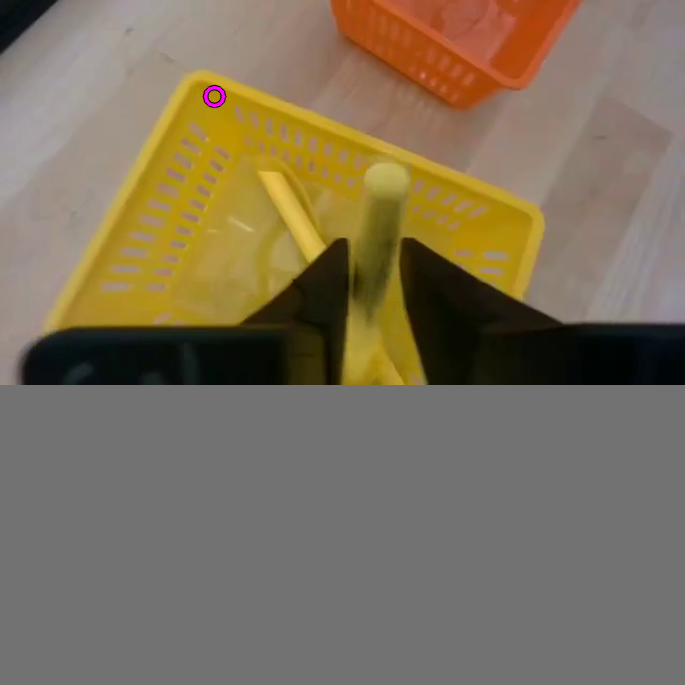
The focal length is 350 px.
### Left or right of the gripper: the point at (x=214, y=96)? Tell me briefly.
Pretty sure it's left.

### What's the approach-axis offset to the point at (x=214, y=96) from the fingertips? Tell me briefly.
I'd say 5.4 centimetres.

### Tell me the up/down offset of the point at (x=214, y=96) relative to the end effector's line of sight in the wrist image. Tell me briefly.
A correction of 4.5 centimetres up.

